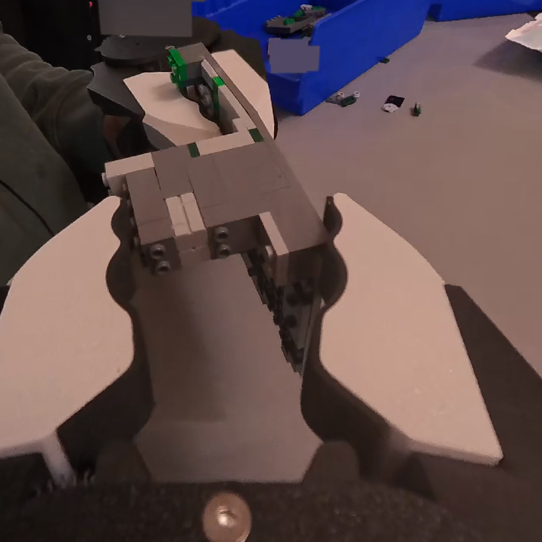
What's the z-distance of the spot at (37, 311) from the camera?

0.080 m.

What's the distance from my viewpoint to the spot at (414, 335)?

0.084 m.

distance from camera to the spot at (455, 279)?

0.319 m.

Please report the distance between the lens and the spot at (181, 350).

0.279 m.

Tell me how far it is between the spot at (74, 150) and the spot at (37, 311).

0.299 m.

What's the distance between the spot at (246, 89) and the spot at (414, 335)?

0.152 m.

